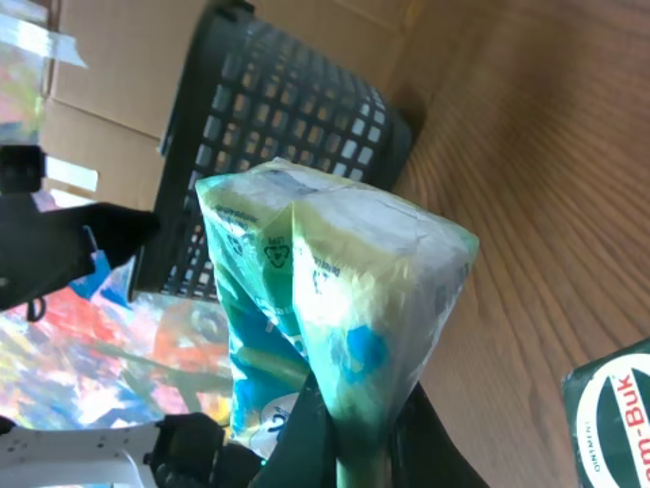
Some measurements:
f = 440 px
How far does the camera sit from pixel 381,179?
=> 56.7 centimeters.
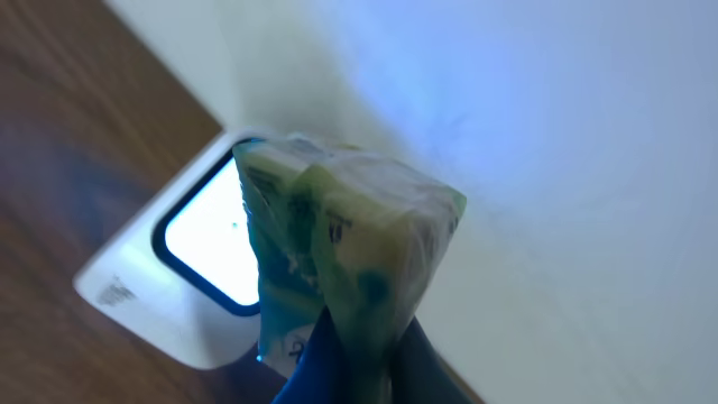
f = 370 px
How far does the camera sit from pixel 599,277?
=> 24.3 centimeters.
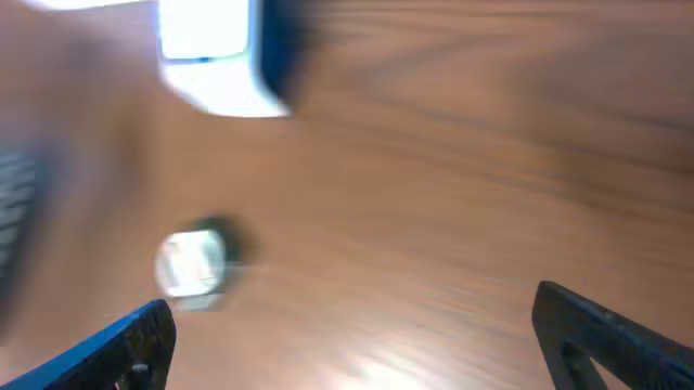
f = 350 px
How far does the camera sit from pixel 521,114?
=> 20.2 centimeters.
